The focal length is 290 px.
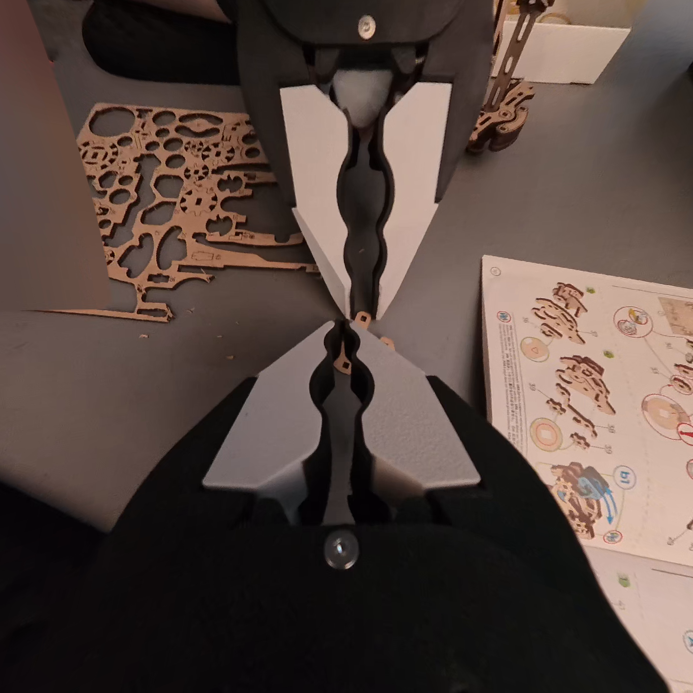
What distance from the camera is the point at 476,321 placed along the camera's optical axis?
17.1 centimetres

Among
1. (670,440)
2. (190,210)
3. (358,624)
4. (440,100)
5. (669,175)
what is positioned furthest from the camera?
(669,175)

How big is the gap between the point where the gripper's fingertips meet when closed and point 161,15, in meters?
0.281

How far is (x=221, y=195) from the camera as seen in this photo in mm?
189

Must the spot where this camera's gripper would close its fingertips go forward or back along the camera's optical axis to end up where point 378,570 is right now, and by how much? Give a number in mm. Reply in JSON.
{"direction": "back", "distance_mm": 106}

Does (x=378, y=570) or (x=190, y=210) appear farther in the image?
(x=190, y=210)

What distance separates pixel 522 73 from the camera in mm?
233

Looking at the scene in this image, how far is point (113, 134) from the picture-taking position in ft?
0.683

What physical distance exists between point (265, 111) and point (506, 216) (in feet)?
0.530

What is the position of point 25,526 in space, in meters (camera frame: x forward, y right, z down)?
(0.121, -0.133, 0.075)

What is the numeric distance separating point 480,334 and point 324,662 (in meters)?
0.160

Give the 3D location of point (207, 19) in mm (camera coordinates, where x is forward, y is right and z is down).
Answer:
(218, -104, -246)

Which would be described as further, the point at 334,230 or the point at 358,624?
the point at 334,230

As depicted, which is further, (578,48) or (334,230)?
(578,48)

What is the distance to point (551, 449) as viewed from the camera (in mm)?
135

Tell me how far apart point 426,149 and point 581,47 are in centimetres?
21.9

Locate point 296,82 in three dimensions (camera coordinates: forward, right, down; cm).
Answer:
(10.9, -1.9, -9.9)

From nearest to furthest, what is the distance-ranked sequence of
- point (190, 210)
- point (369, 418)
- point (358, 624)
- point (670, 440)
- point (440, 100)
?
1. point (358, 624)
2. point (369, 418)
3. point (440, 100)
4. point (670, 440)
5. point (190, 210)

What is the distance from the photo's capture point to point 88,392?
0.152m

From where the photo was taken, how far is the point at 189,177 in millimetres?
196

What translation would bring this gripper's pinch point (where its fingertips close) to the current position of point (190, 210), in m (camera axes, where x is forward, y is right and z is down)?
(0.032, -0.098, -0.073)

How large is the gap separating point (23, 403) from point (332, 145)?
0.645ft

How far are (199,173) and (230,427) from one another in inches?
7.76

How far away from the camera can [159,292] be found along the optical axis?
6.72 inches

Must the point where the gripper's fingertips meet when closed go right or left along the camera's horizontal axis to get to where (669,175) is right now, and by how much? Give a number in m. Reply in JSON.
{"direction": "right", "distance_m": 0.234}

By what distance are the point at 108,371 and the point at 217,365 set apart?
0.057 meters

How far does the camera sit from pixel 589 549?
0.440ft
